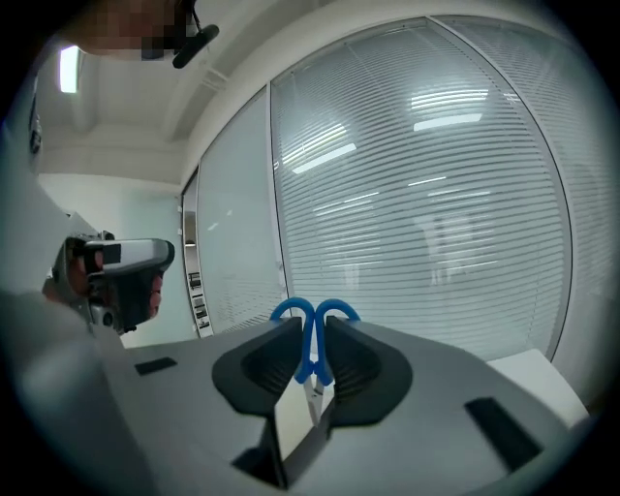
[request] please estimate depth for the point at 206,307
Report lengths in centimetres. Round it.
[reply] 116cm.
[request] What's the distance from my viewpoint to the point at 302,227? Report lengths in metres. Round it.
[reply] 0.56m.
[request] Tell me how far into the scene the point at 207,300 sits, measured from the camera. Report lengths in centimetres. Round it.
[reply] 112cm.
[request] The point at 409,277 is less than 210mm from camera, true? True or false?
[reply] False.
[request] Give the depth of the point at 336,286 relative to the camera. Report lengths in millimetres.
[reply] 499mm.
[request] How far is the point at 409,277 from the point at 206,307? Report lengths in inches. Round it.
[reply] 62in.
